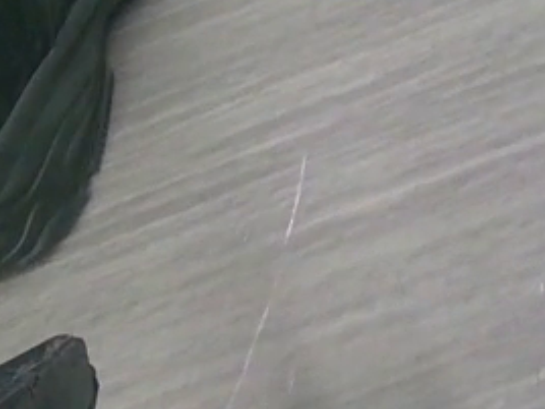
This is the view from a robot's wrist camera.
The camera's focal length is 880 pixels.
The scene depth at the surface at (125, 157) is 0.315 m.
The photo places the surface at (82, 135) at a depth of 0.297 m.
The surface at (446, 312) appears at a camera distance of 0.269 m.
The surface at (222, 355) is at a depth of 0.279 m.
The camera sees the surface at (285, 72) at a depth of 0.317 m.
